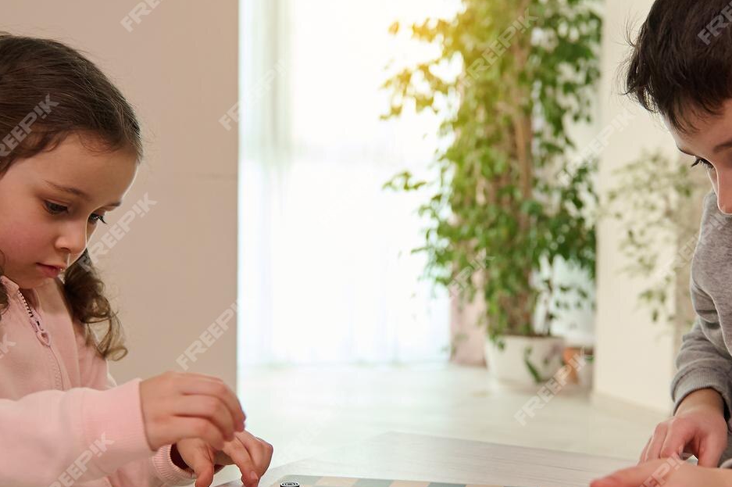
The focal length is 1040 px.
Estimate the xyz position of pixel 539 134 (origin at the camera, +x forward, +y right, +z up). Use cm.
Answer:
(514, 87, 54)

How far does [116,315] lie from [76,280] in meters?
0.08

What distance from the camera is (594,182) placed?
5.34m

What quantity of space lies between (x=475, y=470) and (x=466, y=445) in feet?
0.43

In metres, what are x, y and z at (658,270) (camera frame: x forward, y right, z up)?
(4.26, 1.23, -0.11)

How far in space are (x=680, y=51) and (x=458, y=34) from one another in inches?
167

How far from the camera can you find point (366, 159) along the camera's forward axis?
588 centimetres

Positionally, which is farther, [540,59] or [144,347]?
[540,59]

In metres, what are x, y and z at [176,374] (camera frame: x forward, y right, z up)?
(0.89, -0.16, -0.11)

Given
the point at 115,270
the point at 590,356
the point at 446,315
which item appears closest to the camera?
the point at 115,270

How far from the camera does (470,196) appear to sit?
5275 millimetres

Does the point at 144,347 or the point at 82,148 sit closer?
the point at 82,148

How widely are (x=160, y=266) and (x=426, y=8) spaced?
290 cm

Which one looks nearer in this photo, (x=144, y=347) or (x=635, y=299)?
(x=144, y=347)

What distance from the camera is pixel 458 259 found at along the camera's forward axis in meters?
5.32

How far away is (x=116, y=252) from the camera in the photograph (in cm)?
352

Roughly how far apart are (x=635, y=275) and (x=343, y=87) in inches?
82.8

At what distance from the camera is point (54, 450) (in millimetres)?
859

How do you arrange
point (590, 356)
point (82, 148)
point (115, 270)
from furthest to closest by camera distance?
point (590, 356) > point (115, 270) > point (82, 148)

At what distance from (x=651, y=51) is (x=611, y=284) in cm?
380

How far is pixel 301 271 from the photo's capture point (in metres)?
5.80

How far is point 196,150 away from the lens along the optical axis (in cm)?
363

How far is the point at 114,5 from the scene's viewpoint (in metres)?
3.54
